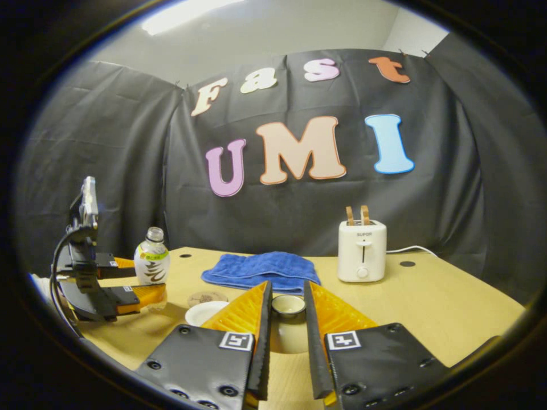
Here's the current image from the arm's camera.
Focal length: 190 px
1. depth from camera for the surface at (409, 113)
525 millimetres
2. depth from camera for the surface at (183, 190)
1012 millimetres
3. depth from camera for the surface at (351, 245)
387 millimetres
